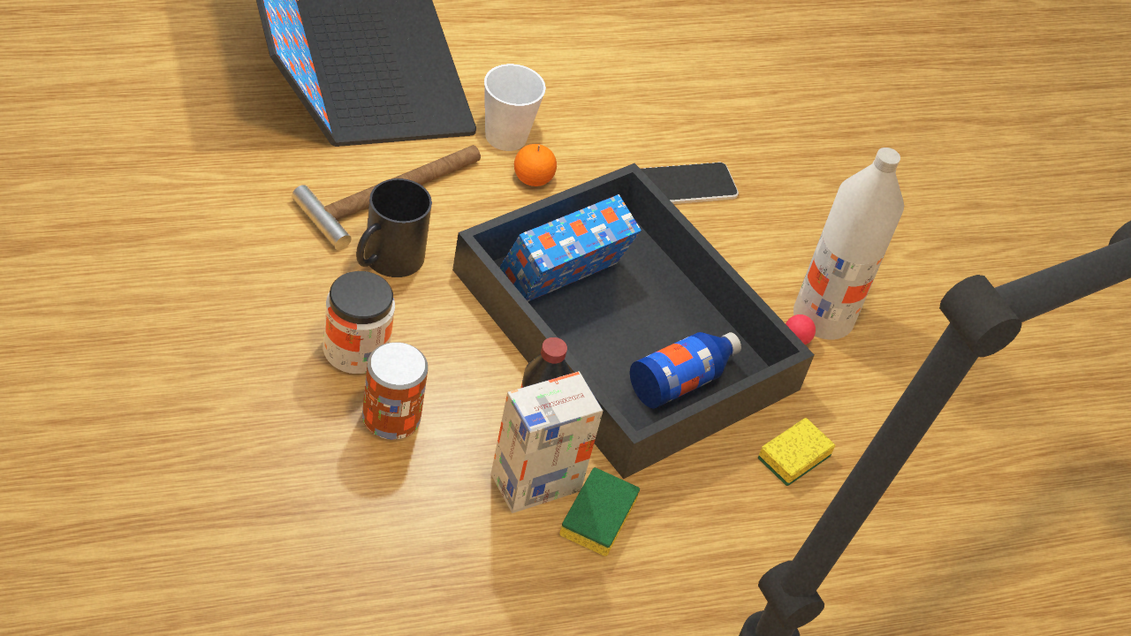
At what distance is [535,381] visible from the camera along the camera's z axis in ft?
6.723

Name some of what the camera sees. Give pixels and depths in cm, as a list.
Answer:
- hammer [360, 199]: 236.0 cm

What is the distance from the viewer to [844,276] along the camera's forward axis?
2258mm

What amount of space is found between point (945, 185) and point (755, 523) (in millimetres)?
742

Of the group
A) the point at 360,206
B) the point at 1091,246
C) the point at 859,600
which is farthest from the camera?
the point at 1091,246

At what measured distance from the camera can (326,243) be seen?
7.640 ft

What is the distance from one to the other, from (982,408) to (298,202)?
979 millimetres

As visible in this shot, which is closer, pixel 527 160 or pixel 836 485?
pixel 836 485

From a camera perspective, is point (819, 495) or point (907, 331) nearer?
point (819, 495)

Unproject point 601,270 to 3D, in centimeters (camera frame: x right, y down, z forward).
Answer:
(5.0, -6.6, 236.9)

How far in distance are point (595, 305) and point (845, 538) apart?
625 millimetres

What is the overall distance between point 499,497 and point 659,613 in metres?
0.244

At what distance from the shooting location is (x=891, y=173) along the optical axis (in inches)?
84.88

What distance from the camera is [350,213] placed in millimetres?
2356

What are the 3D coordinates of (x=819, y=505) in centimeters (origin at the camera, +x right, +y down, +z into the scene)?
(32.3, 23.9, 216.3)

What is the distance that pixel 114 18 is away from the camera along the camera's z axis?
256.1 centimetres

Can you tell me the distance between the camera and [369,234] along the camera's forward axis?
2230 millimetres

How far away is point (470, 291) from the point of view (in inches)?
90.96
